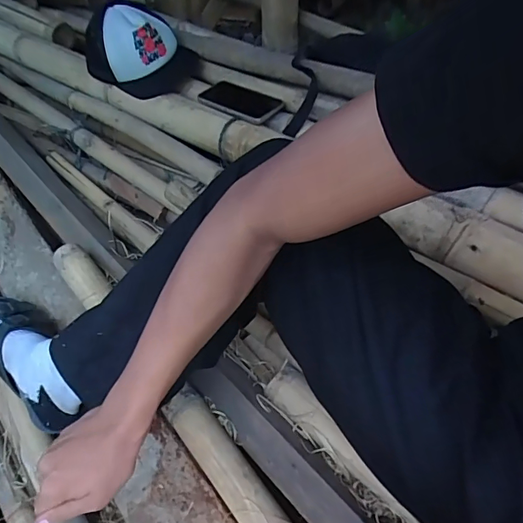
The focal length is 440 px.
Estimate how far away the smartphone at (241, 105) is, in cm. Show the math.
Opposite edges: (204, 90), (274, 115)
Real span across the view ≈ 14.0 cm
Apparent span = sqrt((274 - 204)^2 + (115 - 90)^2) = 74 px
Distance = focal length * real span / apparent span = 440 * 14.0 / 74 = 83.2 cm
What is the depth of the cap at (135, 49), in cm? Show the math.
Opposite edges: (88, 22), (194, 75)
Real span across the view ≈ 25.1 cm
Apparent span = sqrt((194 - 88)^2 + (75 - 22)^2) = 119 px
Distance = focal length * real span / apparent span = 440 * 25.1 / 119 = 92.8 cm
